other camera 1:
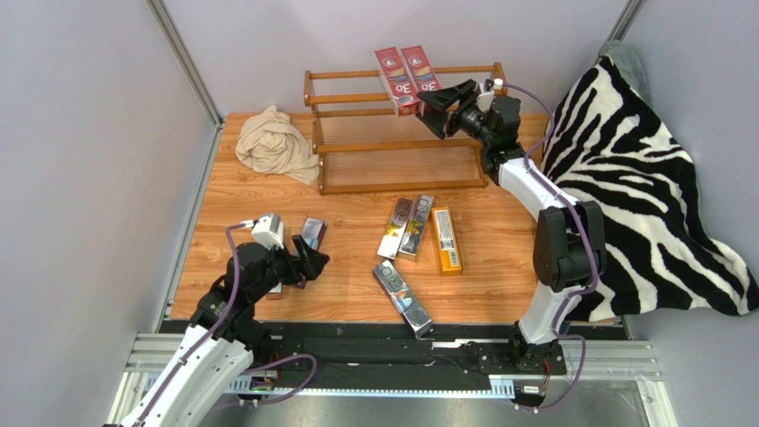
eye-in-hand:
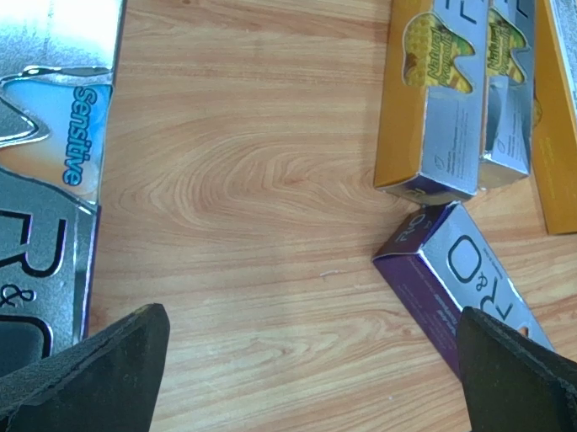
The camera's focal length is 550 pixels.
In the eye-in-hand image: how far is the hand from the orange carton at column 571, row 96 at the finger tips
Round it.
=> Approx. 13 in
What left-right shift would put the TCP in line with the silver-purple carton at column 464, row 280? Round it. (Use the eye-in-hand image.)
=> Right 3 in
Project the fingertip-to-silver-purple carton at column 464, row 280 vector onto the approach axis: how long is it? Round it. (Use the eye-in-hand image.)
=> Approx. 4 in
